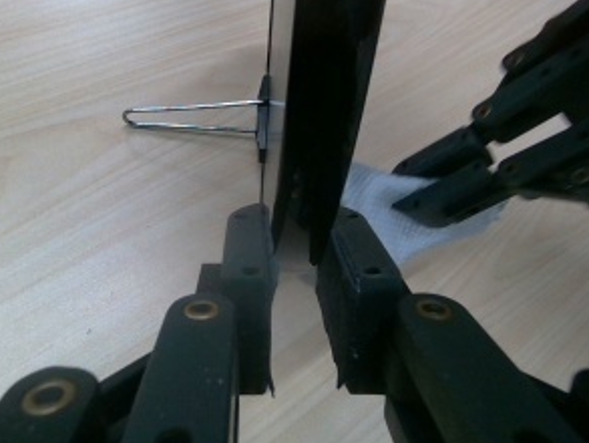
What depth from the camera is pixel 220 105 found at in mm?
242

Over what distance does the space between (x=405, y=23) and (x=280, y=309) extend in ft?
0.753

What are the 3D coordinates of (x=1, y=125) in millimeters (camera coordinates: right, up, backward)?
(-144, 47, -199)

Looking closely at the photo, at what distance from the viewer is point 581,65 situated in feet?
0.523

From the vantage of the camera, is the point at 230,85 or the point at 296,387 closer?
the point at 296,387

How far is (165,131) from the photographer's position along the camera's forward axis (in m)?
0.226

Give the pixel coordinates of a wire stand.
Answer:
(191,119)

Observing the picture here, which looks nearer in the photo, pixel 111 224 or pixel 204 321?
pixel 204 321

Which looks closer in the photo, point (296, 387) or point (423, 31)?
point (296, 387)

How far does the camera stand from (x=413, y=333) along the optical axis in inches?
2.61

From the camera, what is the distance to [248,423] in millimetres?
184

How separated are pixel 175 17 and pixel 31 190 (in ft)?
0.451

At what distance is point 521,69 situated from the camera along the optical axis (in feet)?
0.573

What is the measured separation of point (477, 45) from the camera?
13.03 inches

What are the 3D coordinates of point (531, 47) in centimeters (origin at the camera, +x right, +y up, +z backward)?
(8.8, 6.5, -17.1)

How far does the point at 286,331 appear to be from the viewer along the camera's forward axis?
0.205 m

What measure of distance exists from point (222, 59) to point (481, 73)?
0.187 metres
